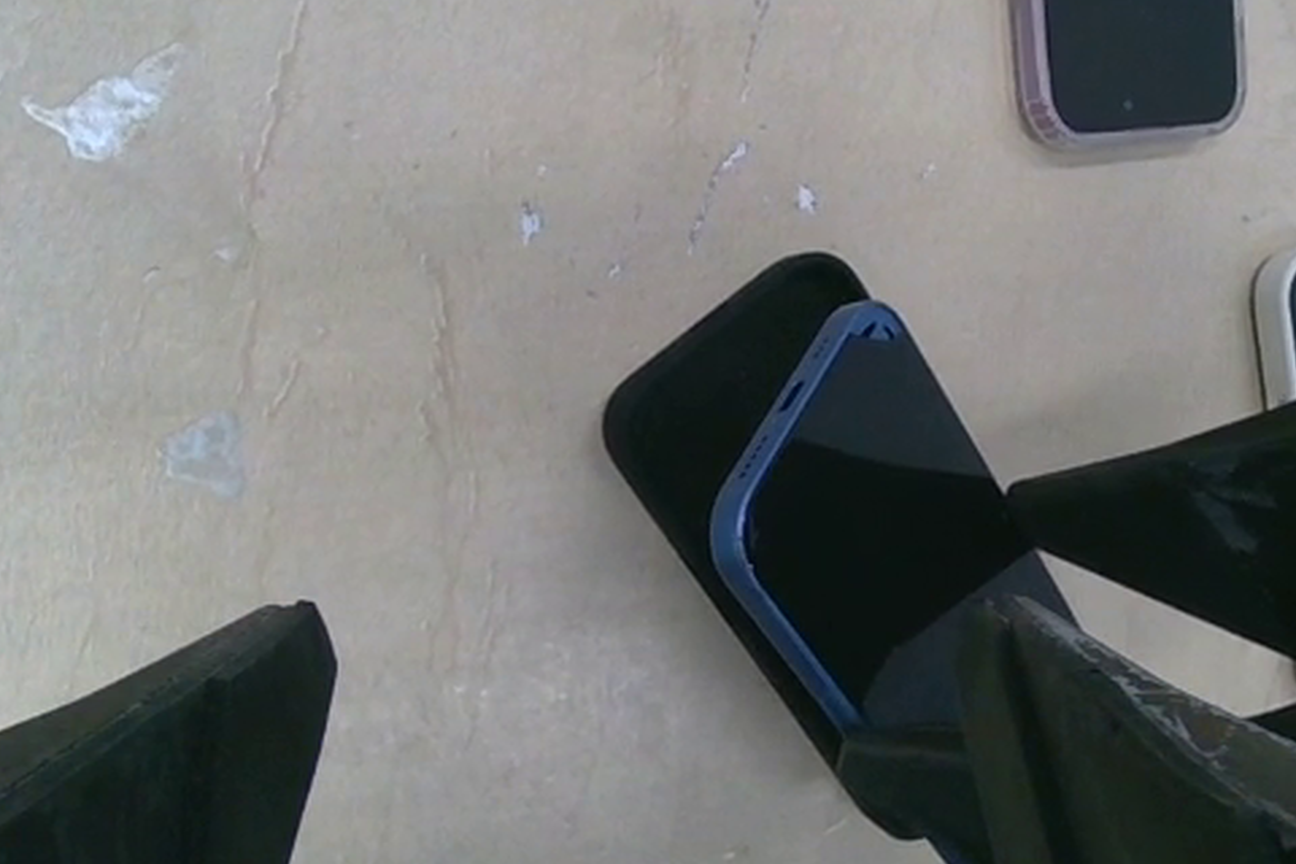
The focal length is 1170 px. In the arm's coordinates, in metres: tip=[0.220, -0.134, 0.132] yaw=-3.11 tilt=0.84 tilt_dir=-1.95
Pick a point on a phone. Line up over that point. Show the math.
Phone: at (870, 511)
Going straight down, the gripper lands at: (448, 498)
Error right in the image ≈ 0.090 m
Error up in the image ≈ -0.003 m
Image right, in the arm's axes = (cos(yaw), sin(yaw)) = (cos(-3.11), sin(-3.11)) = (-1.000, -0.032)
Image up, in the arm's axes = (-sin(yaw), cos(yaw)) = (0.032, -1.000)
Move = error right × image right + error up × image up = 0.090 × (-1.000, -0.032) + (-0.003) × (0.032, -1.000) = (-0.090, 0.000) m
Target = tip + move = (0.220, -0.134) + (-0.090, 0.000) = (0.130, -0.134) m
Distance to move = √((-0.090)² + 0.000²) = 0.090 m
Lined up before the move (within 0.02 m)? 0.090 ≥ 0.02, so no
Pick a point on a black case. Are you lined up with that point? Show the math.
Black case: at (703, 419)
Going straight down, the gripper lands at: (448, 498)
Error right in the image ≈ 0.060 m
Error up in the image ≈ 0.017 m
Image right, in the arm's axes = (cos(yaw), sin(yaw)) = (cos(-3.11), sin(-3.11)) = (-1.000, -0.032)
Image up, in the arm's axes = (-sin(yaw), cos(yaw)) = (0.032, -1.000)
Move = error right × image right + error up × image up = 0.060 × (-1.000, -0.032) + 0.017 × (0.032, -1.000) = (-0.059, -0.019) m
Target = tip + move = (0.220, -0.134) + (-0.059, -0.019) = (0.161, -0.153) m
Distance to move = √((-0.059)² + (-0.019)²) = 0.062 m
Lined up (within 0.02 m)? 0.062 ≥ 0.02, so no
